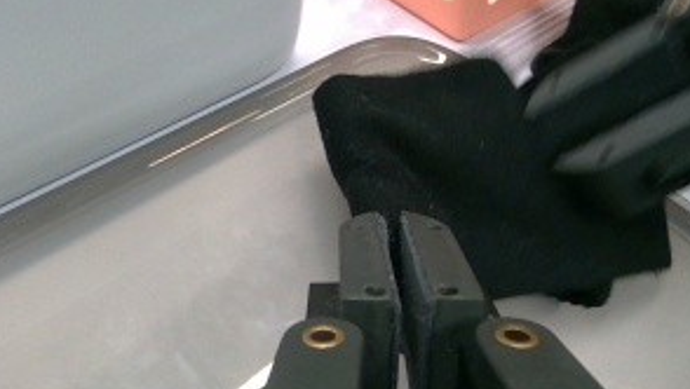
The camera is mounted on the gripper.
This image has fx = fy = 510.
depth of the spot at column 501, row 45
Around 23.4 centimetres.
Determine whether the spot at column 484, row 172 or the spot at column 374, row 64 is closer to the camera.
The spot at column 484, row 172.
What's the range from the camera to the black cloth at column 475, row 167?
Around 13.1 centimetres.
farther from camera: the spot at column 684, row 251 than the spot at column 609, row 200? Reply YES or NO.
YES.
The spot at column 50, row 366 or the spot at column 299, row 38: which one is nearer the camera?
The spot at column 50, row 366.
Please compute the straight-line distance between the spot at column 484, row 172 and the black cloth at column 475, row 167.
Around 0.3 centimetres.
